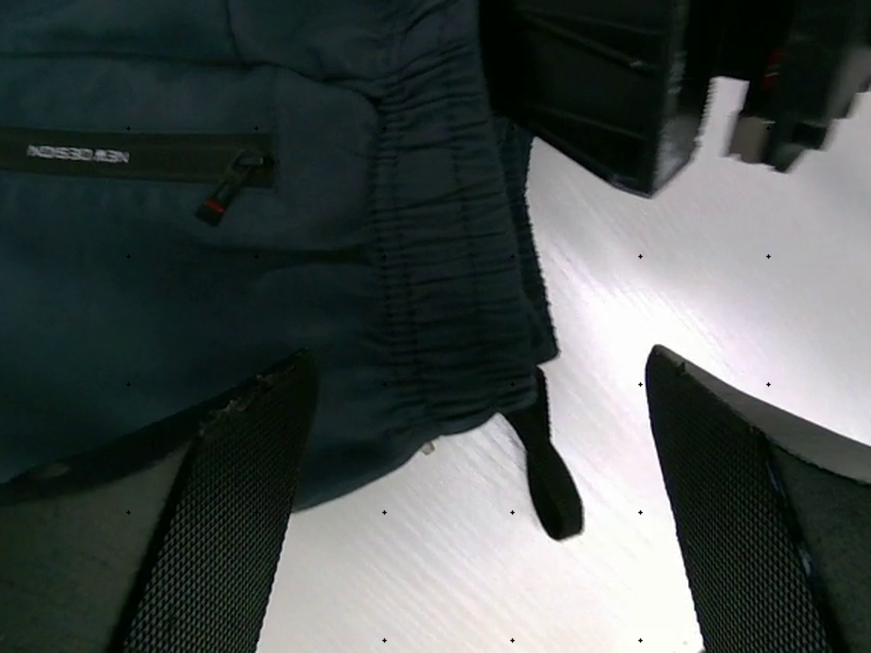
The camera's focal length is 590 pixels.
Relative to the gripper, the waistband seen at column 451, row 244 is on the left.
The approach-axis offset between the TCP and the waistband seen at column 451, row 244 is 4 cm.
